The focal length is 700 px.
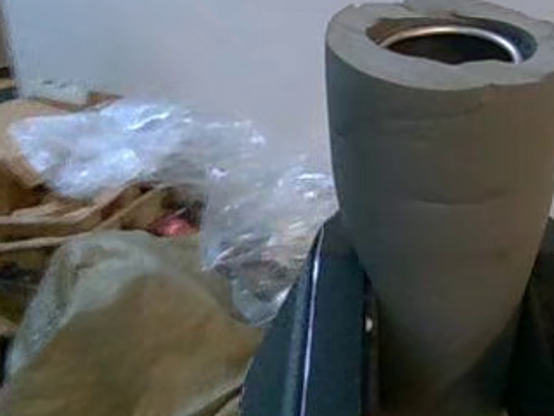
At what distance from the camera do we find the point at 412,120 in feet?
0.207

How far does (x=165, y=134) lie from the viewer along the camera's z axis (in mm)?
1202

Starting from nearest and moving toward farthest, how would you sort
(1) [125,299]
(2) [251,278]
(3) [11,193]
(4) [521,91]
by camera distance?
(4) [521,91]
(1) [125,299]
(2) [251,278]
(3) [11,193]

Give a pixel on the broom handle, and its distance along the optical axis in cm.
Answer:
(449, 169), 6.4 cm

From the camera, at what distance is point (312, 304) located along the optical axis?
3.10 inches

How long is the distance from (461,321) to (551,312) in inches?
0.41

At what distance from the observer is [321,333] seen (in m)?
0.074

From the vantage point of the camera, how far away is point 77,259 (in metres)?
0.923

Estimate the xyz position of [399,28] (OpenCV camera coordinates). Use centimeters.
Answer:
(1.4, -2.0, 7.6)

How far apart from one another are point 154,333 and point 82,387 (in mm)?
96

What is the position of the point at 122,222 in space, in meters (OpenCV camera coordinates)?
(-0.231, 0.018, 1.103)

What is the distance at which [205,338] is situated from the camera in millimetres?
896

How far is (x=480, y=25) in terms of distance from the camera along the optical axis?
3.01 inches

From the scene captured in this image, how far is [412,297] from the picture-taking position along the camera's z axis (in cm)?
7.5

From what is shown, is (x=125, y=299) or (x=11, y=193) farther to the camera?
(x=11, y=193)

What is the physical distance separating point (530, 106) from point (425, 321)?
27mm

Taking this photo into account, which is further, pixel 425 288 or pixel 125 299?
pixel 125 299
